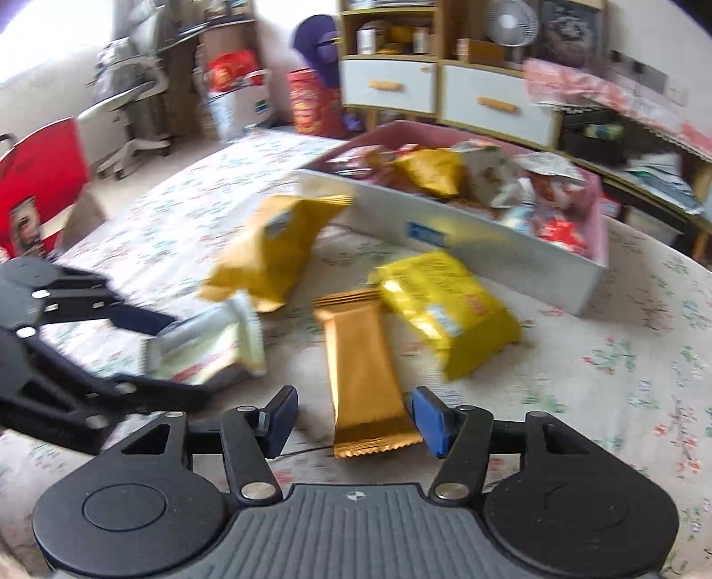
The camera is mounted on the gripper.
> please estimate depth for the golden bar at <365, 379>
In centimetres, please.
I'd estimate 16.4 cm.
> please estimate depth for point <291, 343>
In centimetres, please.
I'd estimate 19.8 cm.
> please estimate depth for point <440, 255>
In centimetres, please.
I'd estimate 21.6 cm.
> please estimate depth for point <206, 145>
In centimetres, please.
I'd estimate 159.5 cm.
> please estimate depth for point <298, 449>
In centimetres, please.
I'd estimate 15.2 cm.
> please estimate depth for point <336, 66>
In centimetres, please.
I'd estimate 104.4 cm.
